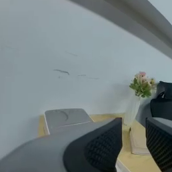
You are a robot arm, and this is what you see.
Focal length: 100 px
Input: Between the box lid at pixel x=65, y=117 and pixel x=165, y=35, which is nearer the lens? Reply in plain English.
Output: The box lid at pixel x=65, y=117, I think.
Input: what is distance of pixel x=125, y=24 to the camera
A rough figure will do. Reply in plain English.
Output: Its depth is about 55cm.
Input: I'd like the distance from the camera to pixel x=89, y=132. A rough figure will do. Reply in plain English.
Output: It's roughly 9cm from the lens.
